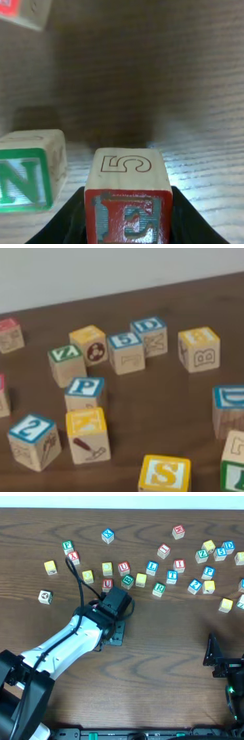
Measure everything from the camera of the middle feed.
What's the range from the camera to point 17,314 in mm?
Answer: 605 millimetres
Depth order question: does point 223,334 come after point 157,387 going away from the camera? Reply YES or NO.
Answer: YES
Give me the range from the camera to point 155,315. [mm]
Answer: 551 millimetres
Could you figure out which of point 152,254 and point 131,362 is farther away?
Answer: point 152,254
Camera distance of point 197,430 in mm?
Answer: 369 millimetres
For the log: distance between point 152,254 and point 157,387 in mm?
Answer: 250 millimetres
